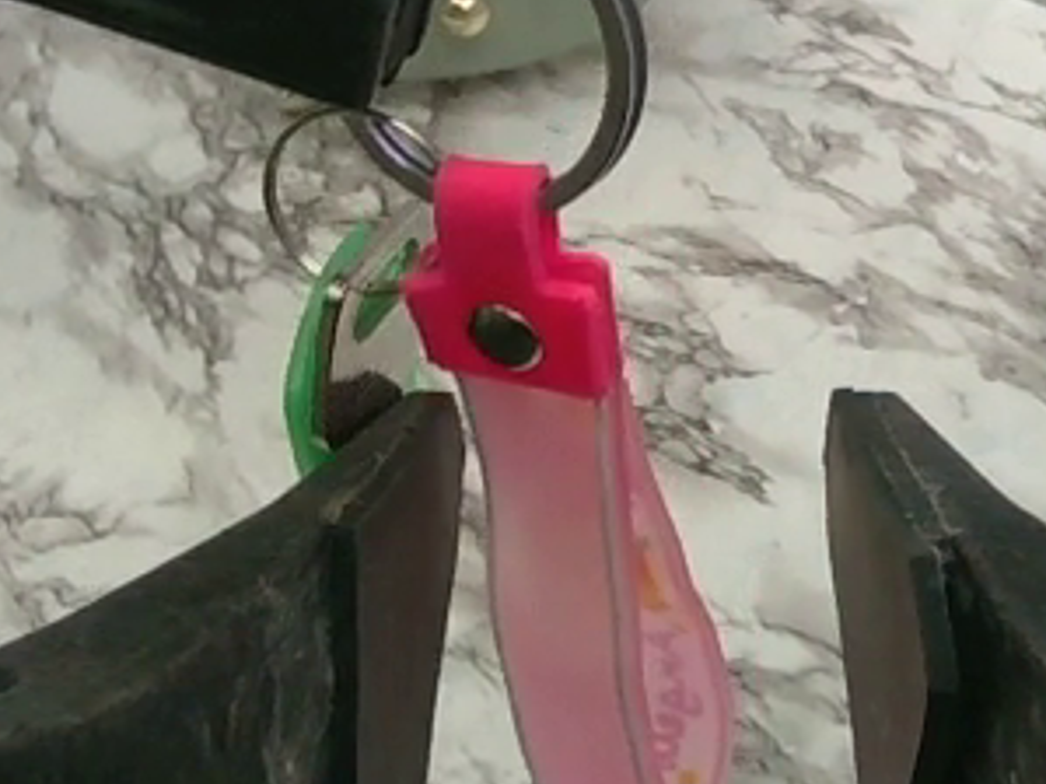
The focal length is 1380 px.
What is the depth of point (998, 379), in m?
0.50
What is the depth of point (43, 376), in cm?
49.6
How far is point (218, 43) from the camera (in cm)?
11.3
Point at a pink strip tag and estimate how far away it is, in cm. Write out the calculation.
Pixel: (617, 677)
Edges: (490, 523), (656, 480)
Span in pixels = sqrt((656 - 490)^2 + (523 - 480)^2) = 171 px
True span ≈ 1.8 cm
Distance from the camera = focal length * true span / span in pixels = 1380 * 1.8 / 171 = 14.5 cm
